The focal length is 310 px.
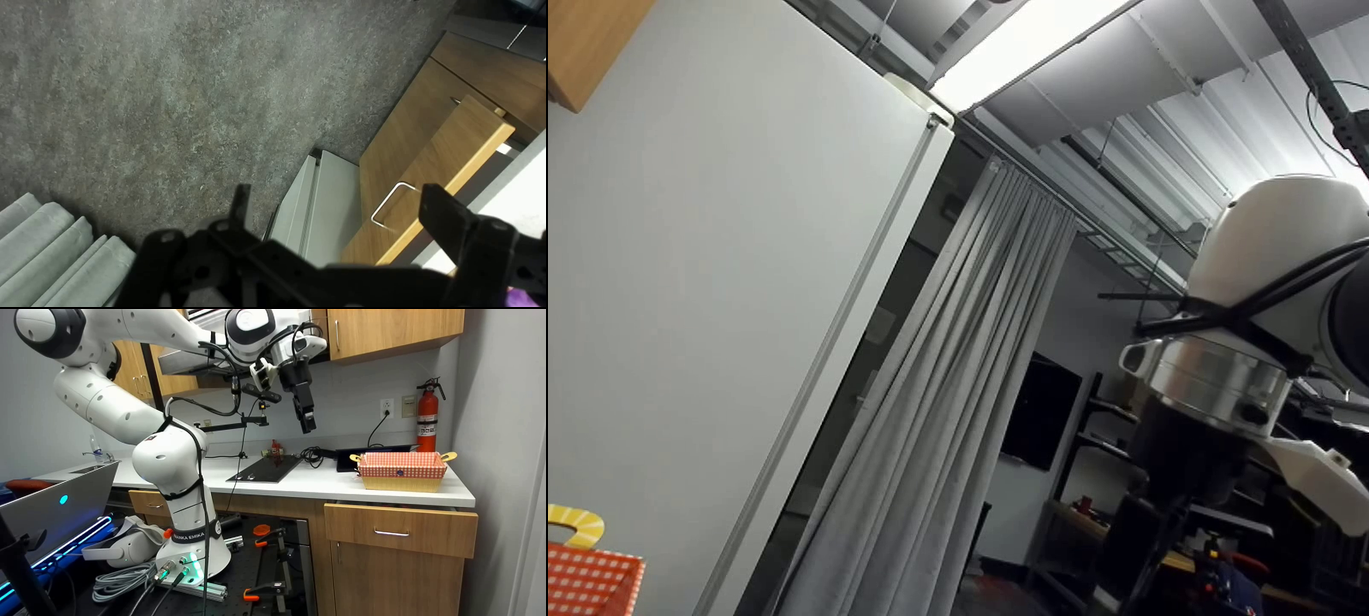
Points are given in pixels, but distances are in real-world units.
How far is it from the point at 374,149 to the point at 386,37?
422 mm

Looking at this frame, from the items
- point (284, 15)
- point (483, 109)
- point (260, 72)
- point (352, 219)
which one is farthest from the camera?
point (260, 72)

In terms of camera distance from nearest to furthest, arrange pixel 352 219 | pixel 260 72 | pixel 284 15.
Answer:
pixel 352 219 < pixel 284 15 < pixel 260 72

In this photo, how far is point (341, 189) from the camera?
45.74 inches

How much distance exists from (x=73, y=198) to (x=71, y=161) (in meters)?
0.268

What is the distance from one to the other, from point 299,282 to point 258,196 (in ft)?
5.020

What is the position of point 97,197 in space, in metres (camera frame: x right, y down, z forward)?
(-1.061, 0.256, 1.878)

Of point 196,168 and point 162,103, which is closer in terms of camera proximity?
point 162,103

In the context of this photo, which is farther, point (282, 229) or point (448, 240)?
point (282, 229)

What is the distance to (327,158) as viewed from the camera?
1.336 meters

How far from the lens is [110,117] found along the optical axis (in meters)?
1.609

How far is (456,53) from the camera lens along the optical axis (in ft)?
2.796

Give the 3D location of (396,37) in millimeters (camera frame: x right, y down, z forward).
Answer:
(452, -432, 1163)

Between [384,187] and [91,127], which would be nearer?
[384,187]

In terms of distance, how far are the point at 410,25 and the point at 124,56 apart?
1.228 metres

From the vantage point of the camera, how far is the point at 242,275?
0.317 feet

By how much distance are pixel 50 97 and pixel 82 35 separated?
1.389 feet

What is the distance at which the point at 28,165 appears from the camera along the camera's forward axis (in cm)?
190.8

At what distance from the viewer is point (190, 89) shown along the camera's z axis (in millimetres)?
1442

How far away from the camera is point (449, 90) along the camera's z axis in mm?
773

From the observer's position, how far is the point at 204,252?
112 millimetres

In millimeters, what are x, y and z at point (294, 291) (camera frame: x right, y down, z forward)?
(5, 34, 79)

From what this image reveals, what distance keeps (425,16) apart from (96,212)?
2.024 m
